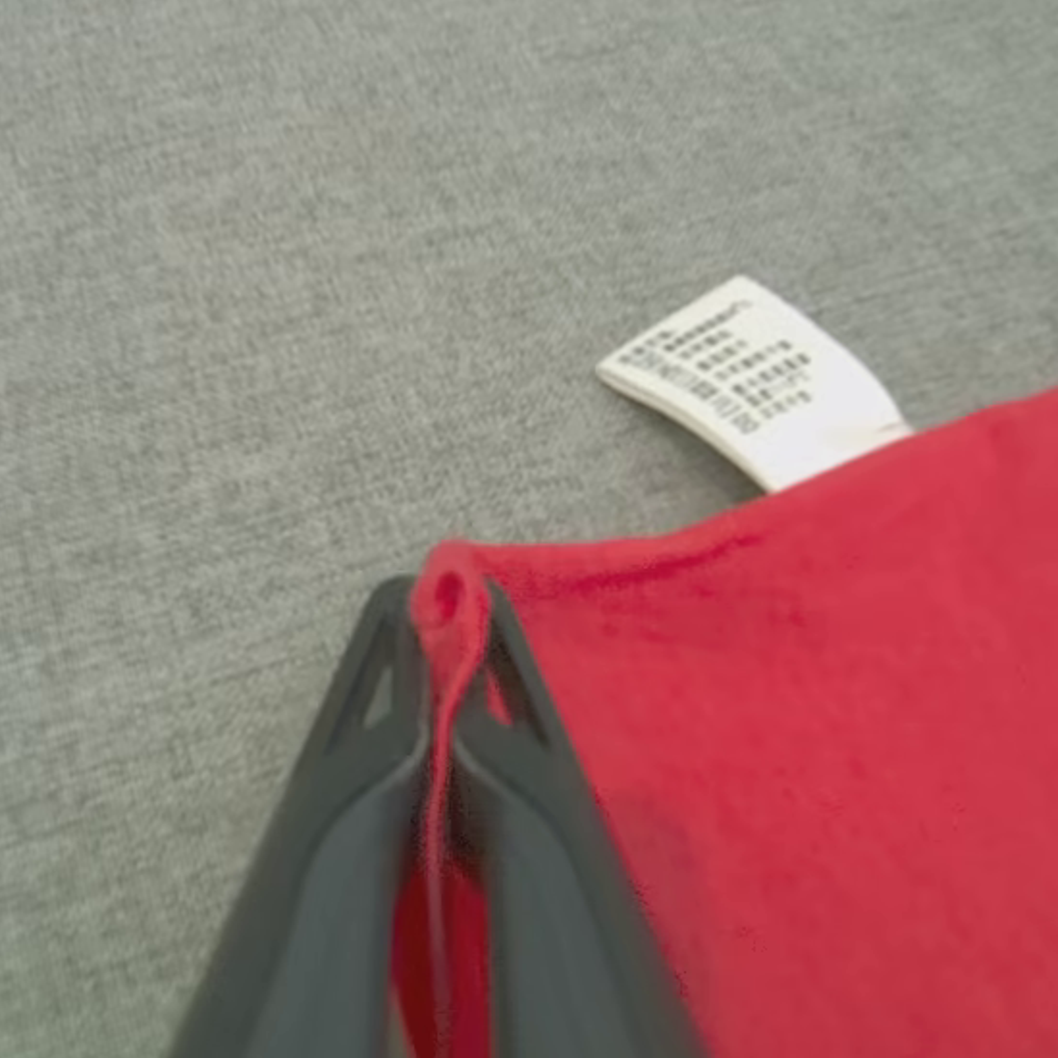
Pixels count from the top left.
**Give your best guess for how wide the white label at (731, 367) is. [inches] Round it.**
1 inch

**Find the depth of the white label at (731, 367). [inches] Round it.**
5 inches

